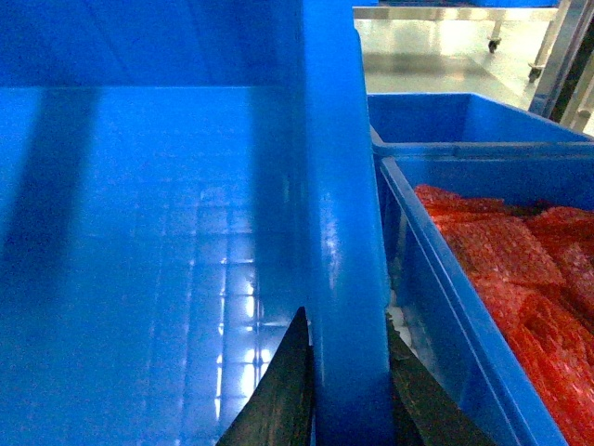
I want to know how far the spot at [464, 115] is from the camera. -> 924 millimetres.
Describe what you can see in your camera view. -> A large, smooth blue surface fills most of the left and centre of the view, with a thick blue edge running down the middle. To the right is a blue-sided container holding red, mesh-like material, and behind it there is more blue and a pale background. At the bottom centre, dark gripper tips point up into the view.
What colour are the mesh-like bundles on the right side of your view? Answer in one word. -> Red
How far is it from the point at [276, 182] over to the spot at [464, 115]? -> 814 millimetres.
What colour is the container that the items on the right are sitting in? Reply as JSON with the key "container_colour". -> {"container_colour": "blue"}
